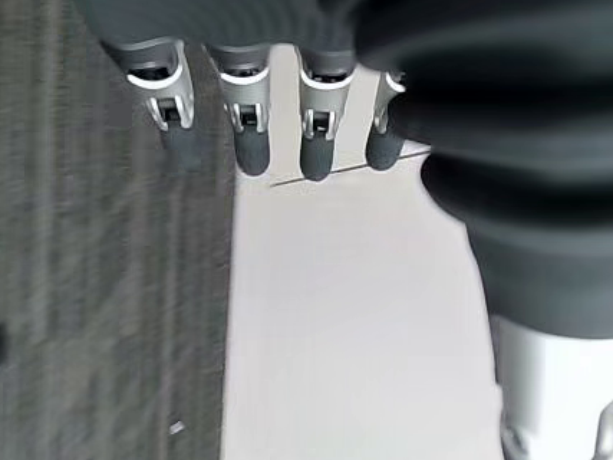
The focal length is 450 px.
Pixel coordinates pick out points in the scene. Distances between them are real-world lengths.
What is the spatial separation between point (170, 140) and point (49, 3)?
564mm

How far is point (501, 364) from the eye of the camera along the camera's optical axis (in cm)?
6.8

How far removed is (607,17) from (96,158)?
0.665 meters

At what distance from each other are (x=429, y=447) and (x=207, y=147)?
0.535 metres

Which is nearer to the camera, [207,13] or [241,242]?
[207,13]

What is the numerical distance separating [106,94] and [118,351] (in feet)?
1.160

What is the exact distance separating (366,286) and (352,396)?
121mm

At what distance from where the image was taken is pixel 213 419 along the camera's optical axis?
702 mm

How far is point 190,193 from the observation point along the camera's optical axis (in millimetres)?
698

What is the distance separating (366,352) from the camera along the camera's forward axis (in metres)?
0.462

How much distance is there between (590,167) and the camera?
4.6 centimetres

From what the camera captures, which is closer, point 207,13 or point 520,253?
point 520,253

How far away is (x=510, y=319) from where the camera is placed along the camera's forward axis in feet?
0.204

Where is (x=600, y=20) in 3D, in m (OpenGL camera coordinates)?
(0.026, 0.018, -0.040)

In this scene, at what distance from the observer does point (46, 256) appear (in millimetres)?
582

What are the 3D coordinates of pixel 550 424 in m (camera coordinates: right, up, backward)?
(0.036, -0.029, -0.063)

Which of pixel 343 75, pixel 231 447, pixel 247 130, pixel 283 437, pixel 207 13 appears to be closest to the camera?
pixel 207 13

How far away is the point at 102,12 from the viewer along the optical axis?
0.085 meters

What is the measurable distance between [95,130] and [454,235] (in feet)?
1.623

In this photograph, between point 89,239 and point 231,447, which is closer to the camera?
point 89,239

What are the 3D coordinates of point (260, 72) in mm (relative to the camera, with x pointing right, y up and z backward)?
(-16, 53, -158)

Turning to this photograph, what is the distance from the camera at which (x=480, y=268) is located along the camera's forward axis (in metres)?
0.067

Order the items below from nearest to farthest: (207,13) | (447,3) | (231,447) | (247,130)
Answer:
(447,3), (207,13), (247,130), (231,447)
